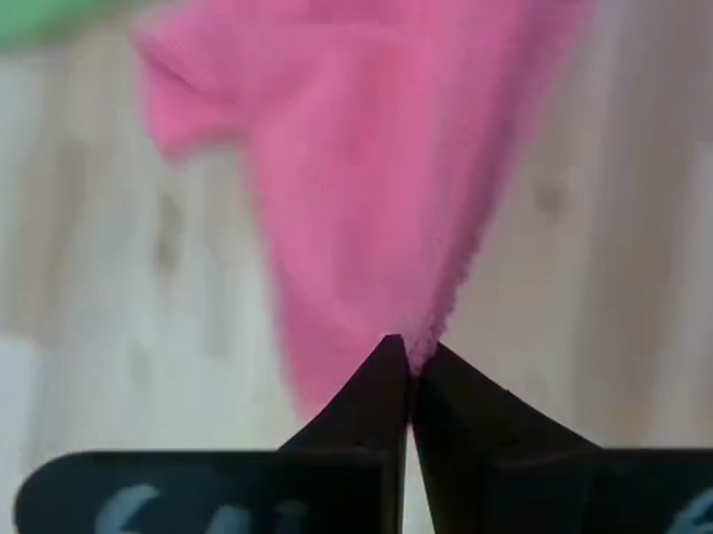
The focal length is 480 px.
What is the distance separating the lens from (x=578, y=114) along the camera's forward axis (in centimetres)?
18.8

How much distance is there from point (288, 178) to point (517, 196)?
0.091m

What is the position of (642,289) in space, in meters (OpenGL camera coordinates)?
(0.111, -0.009, -0.185)

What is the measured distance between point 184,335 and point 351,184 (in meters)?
0.094

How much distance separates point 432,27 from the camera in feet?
0.612

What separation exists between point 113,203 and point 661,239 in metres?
0.223

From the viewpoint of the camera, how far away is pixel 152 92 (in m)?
0.203

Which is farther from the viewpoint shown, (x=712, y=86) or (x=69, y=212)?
(x=69, y=212)

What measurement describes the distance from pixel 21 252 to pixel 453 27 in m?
0.205

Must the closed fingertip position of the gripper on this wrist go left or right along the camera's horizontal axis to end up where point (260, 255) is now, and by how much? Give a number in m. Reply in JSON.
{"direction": "left", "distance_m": 0.050}

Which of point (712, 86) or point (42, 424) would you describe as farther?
point (42, 424)

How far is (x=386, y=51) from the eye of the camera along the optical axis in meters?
0.187

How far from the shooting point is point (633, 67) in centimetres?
18.6

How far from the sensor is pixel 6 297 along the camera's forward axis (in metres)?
0.209

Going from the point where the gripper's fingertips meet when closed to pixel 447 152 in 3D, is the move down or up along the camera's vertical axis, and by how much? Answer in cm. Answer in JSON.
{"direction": "up", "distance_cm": 6.5}

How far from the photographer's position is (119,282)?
20.5 cm

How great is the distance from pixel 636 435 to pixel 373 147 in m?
0.152

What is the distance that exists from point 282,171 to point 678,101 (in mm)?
156

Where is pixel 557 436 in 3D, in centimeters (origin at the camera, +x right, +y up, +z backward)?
(2.6, -2.2, -6.0)

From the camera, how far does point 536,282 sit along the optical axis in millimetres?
189

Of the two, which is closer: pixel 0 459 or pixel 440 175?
pixel 440 175

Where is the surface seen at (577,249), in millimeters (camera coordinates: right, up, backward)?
(86, 7, -187)

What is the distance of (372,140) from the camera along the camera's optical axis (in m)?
0.188

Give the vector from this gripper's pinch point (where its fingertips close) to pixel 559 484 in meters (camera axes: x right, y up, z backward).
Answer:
(0.006, 0.002, 0.069)

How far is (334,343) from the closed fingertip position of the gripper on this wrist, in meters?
0.084
